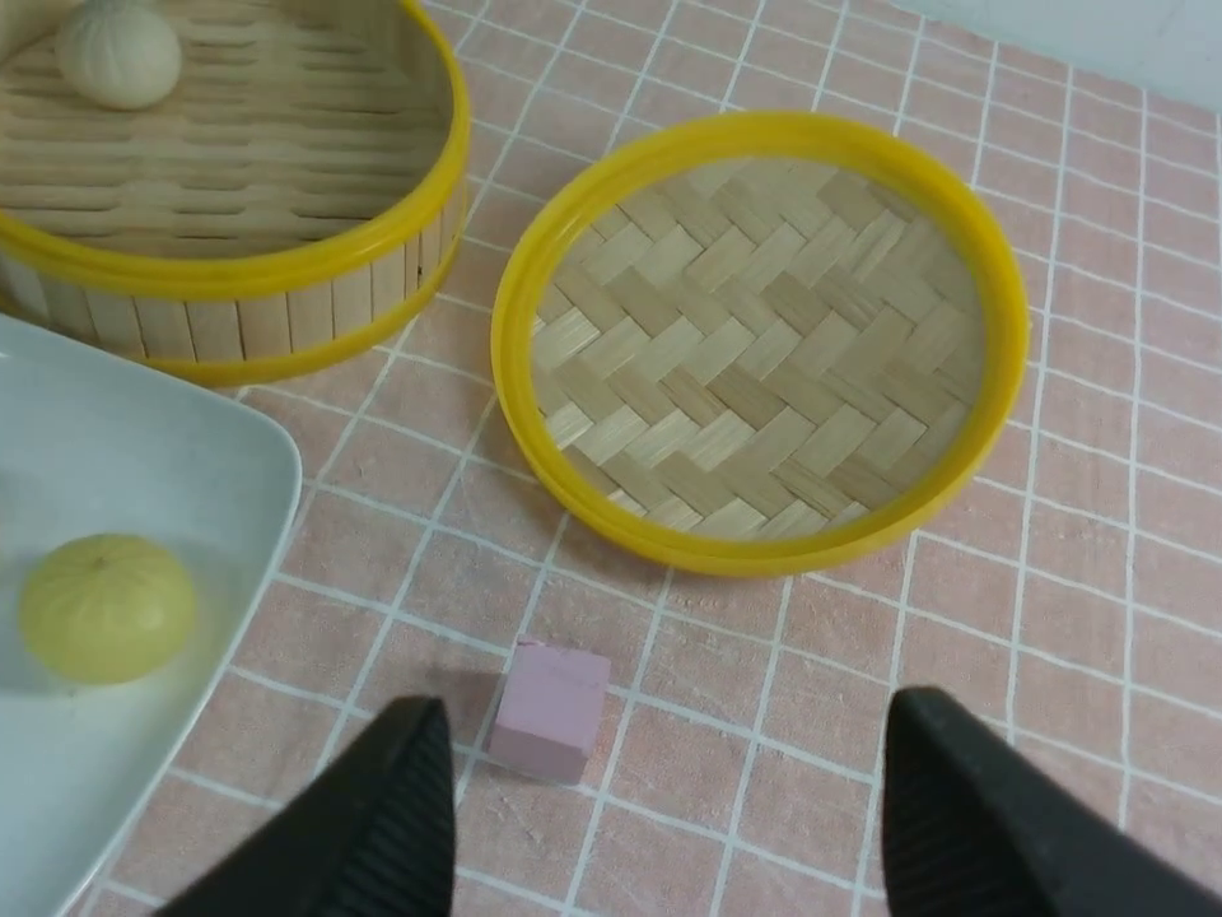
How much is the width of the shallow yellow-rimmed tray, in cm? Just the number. 22.5
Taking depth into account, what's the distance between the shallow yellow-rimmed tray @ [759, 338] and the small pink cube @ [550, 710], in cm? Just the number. 21.0
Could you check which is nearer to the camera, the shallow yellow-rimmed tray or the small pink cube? small pink cube
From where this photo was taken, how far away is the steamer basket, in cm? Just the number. 43.6
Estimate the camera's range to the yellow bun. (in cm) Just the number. 38.0
